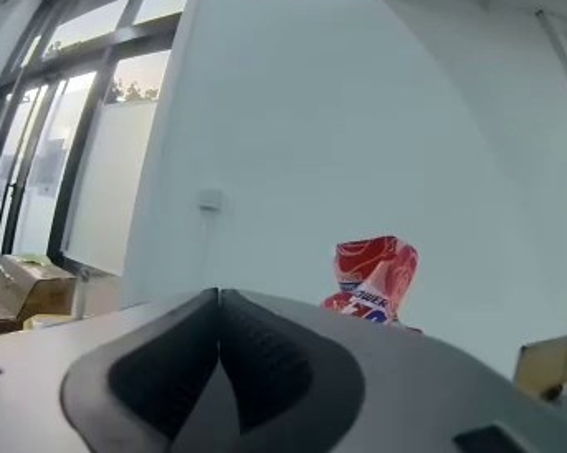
* **the point at (167, 205) camera depth:** 1.059m.
* **the point at (215, 182) camera depth:** 1.043m.
* **depth order the point at (260, 66) vs the point at (53, 37) - farther:** The point at (53, 37).
* **the point at (339, 52) to the point at (53, 37) straight line:** 3.593m.
